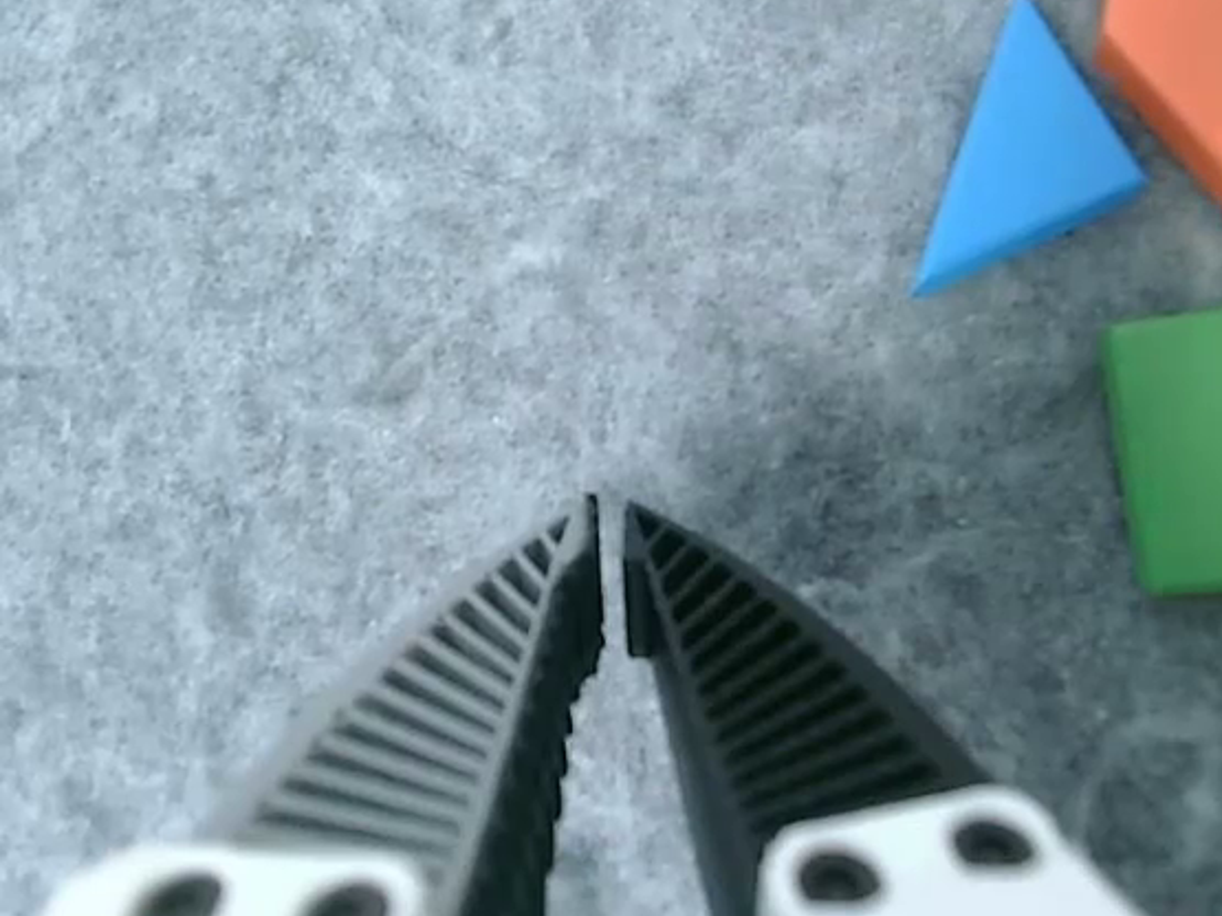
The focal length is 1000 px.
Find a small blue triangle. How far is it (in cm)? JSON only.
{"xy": [1027, 155], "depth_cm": 12.8}
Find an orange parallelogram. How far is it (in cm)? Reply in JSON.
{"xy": [1209, 12], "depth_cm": 12.0}
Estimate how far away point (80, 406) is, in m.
0.17
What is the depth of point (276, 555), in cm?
15.7
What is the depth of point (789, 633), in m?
0.10
